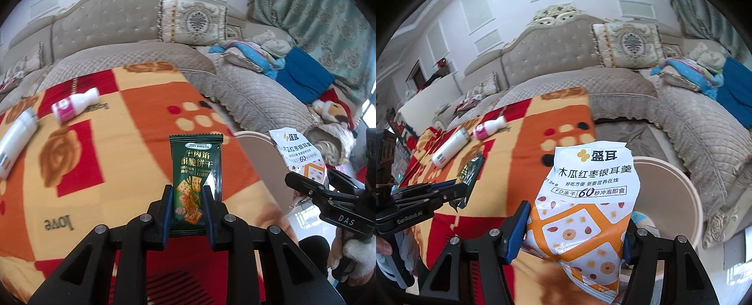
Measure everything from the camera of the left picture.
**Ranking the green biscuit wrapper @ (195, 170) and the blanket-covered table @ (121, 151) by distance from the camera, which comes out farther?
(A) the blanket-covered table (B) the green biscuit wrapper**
(A)

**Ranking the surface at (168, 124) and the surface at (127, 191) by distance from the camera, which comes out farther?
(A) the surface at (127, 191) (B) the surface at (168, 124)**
(B)

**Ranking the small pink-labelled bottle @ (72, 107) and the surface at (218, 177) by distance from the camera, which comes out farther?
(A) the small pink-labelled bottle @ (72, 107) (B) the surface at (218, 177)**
(A)

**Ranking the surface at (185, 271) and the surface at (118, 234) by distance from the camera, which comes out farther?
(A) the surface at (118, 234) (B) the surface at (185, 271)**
(B)

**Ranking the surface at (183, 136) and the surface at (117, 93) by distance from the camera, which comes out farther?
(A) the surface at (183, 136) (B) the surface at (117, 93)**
(B)

